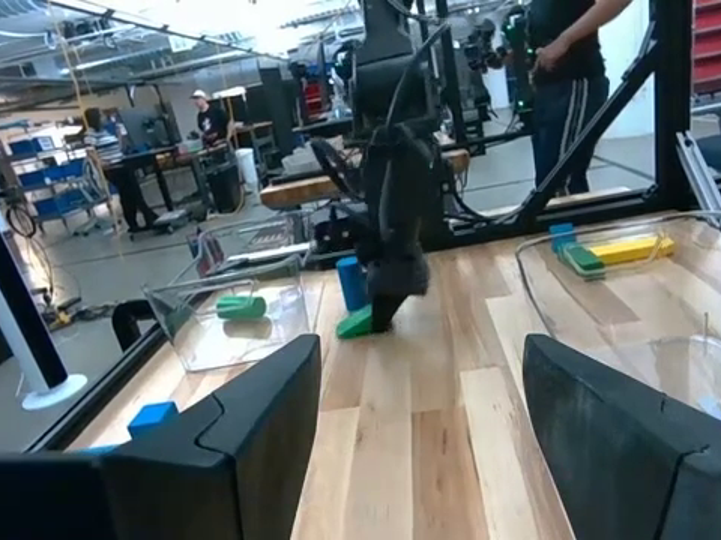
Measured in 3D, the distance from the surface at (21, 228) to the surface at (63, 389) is 1987 mm.
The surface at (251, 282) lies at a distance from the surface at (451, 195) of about 367 mm.
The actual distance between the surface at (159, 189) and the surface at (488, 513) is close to 5137 mm.
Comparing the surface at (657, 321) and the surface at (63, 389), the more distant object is the surface at (63, 389).
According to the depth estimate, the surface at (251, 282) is 541 mm from the camera.
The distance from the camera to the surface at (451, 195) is 762 mm.
